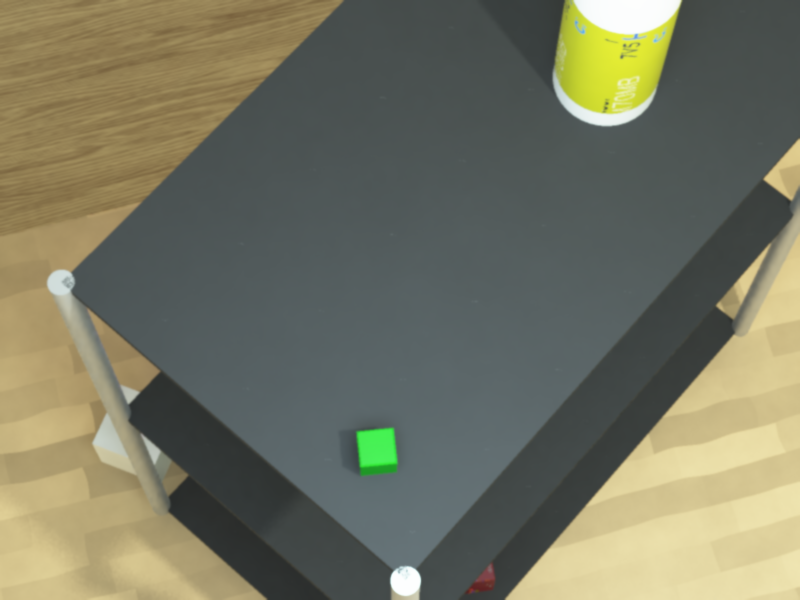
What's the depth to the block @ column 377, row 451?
104 centimetres.
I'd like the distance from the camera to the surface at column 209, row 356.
108 centimetres.
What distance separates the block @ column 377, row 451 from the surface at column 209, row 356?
11 centimetres.
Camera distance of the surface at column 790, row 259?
165 centimetres.
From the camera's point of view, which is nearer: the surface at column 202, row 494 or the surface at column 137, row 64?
The surface at column 202, row 494.
